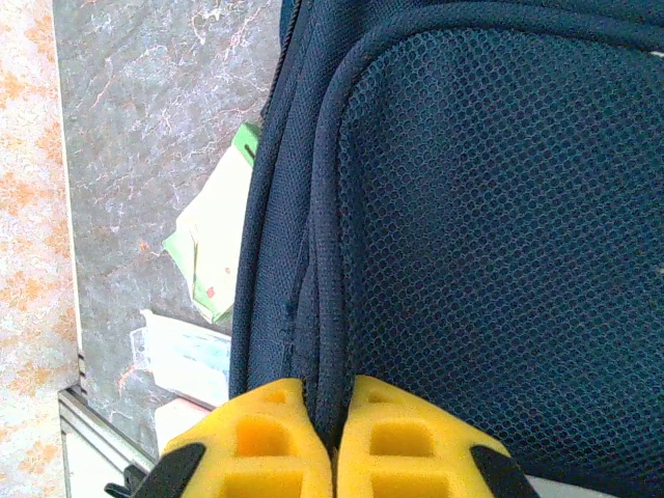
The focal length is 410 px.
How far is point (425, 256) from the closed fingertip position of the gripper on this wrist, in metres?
0.043

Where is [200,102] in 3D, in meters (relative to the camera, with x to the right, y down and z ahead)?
(-0.118, -0.125, 0.351)

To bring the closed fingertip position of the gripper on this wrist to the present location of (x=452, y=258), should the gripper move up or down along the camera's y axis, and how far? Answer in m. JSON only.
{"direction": "up", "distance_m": 0.032}

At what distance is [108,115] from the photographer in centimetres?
44.1

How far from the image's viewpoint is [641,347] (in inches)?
4.12

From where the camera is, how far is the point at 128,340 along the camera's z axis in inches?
19.35

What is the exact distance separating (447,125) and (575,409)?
82mm

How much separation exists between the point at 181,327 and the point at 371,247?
365 mm

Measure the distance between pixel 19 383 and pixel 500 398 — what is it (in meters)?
0.739

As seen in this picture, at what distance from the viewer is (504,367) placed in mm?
108

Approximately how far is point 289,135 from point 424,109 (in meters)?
0.035

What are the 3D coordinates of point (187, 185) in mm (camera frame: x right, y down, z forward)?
(-139, -56, 378)

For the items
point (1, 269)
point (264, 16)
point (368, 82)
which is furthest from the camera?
point (1, 269)

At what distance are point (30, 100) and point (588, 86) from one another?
681 mm

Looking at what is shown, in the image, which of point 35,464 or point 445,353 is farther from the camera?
point 35,464

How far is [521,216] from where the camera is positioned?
0.106 metres

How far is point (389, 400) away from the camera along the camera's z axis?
0.079 meters

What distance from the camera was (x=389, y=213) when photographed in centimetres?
10.6

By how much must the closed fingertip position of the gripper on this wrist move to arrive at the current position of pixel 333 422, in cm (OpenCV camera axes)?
(-0.1, -0.4, -2.2)

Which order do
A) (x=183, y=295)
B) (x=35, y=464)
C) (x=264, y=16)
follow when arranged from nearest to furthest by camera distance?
(x=264, y=16), (x=183, y=295), (x=35, y=464)

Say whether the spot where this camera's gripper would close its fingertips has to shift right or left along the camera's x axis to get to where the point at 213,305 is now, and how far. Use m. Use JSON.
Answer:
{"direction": "left", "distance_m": 0.103}

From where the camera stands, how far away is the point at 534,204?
105mm

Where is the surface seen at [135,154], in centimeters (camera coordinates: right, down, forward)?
(-21.0, -9.6, 42.1)

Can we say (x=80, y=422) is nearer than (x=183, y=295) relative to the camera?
No

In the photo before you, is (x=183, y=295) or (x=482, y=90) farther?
(x=183, y=295)

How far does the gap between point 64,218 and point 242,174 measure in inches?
18.02

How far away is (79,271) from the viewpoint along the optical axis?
541 millimetres
